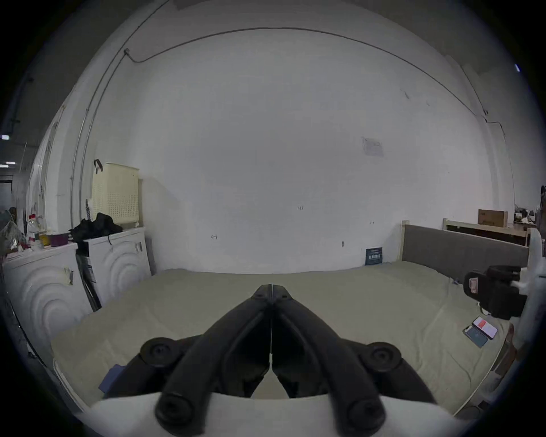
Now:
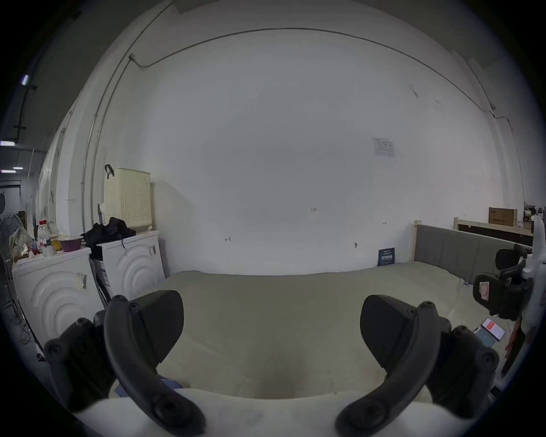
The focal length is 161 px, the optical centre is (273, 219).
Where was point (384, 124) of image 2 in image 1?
[373, 125]
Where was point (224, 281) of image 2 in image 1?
[209, 279]
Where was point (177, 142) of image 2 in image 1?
[167, 139]
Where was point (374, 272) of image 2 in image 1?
[362, 272]
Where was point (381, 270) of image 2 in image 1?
[369, 270]
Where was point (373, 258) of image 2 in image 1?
[361, 258]
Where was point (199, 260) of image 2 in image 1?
[185, 258]
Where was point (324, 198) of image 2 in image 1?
[311, 196]
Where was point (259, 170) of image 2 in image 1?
[247, 168]
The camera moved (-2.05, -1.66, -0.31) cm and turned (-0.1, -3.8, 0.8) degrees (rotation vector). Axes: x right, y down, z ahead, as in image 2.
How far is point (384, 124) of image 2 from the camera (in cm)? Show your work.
Match in image 1: (373, 125)
Lens distortion: too large to triangulate
Estimated depth ≈ 105.2 cm
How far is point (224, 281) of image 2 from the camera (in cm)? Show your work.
Match in image 1: (209, 279)
Lens distortion: too large to triangulate
Estimated depth ≈ 102.4 cm
